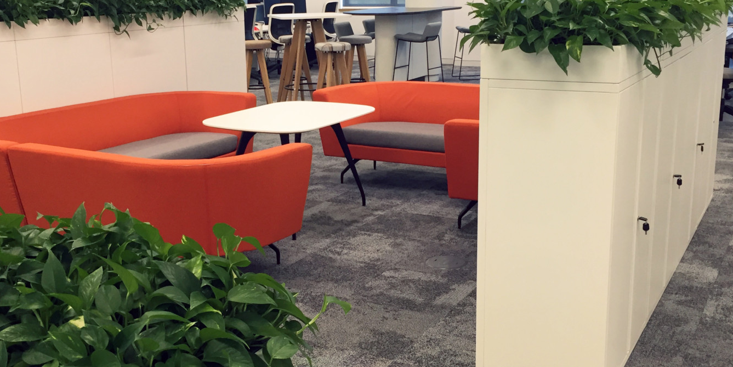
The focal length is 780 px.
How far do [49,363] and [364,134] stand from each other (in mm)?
4227

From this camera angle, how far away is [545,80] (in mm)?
2328

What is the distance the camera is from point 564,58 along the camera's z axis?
2.17 m

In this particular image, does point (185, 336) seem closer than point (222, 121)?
Yes

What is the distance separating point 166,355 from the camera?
40.6 inches

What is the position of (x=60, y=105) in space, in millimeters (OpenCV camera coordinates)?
(-1859, -472, 4623)

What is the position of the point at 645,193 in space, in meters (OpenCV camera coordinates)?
(0.95, 0.03, 2.70)

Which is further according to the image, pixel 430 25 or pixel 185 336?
pixel 430 25

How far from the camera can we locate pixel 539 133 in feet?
7.84

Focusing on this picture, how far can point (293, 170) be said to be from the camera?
3507 mm

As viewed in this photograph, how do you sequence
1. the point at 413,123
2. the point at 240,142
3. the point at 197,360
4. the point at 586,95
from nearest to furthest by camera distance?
the point at 197,360
the point at 586,95
the point at 240,142
the point at 413,123

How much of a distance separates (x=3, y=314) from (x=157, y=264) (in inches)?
9.0

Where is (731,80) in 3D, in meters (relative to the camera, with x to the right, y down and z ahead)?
(3.27, -0.93, 7.14)

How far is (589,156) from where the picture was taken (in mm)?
2326

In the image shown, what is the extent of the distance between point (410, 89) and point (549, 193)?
126 inches

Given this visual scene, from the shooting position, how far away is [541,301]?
8.32ft

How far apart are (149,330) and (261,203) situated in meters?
2.37

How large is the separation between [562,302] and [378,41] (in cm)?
688

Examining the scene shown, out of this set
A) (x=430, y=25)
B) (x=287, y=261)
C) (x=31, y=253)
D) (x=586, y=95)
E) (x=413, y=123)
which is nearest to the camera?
(x=31, y=253)

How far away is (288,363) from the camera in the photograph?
44.4 inches

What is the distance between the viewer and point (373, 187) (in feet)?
17.5

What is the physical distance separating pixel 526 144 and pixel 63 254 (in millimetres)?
1525

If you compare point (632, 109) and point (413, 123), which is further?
point (413, 123)
